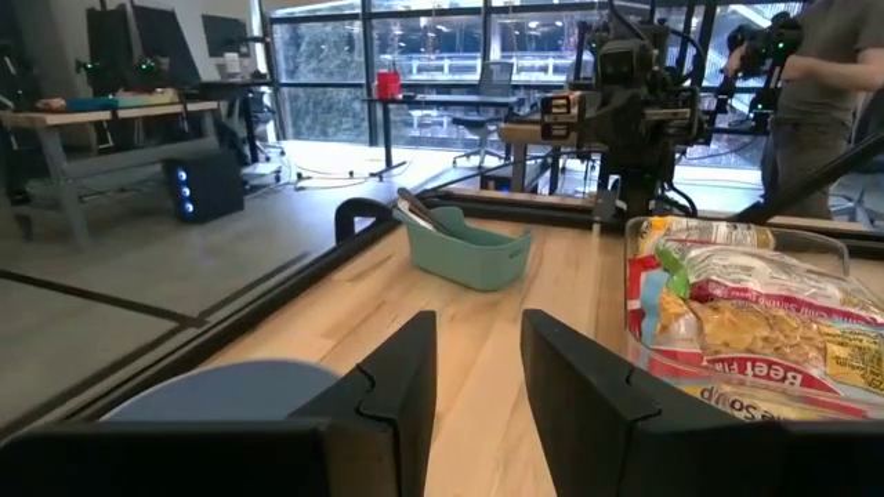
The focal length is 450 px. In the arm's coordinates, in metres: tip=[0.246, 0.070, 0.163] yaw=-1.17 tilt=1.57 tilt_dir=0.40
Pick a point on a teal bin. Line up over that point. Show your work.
Teal bin: at (479, 260)
Spot straight below the gripper: below the image
Offset right in the image ≈ 0.028 m
Offset up in the image ≈ 0.368 m
Image right, in the arm's axes = (cos(yaw), sin(yaw)) = (cos(-1.17), sin(-1.17)) = (0.390, -0.921)
Image up, in the arm's axes = (-sin(yaw), cos(yaw)) = (0.921, 0.390)
Move = offset right · image right + offset up · image up = 0.028 · (0.390, -0.921) + 0.368 · (0.921, 0.390) = (0.350, 0.118) m
New position = tip + move = (0.246, 0.070) + (0.350, 0.118) = (0.596, 0.188) m
Length of the move = √(0.350² + 0.118²) = 0.369 m
Lined up before moving (within 0.02 m)? 0.369 ≥ 0.02, so no
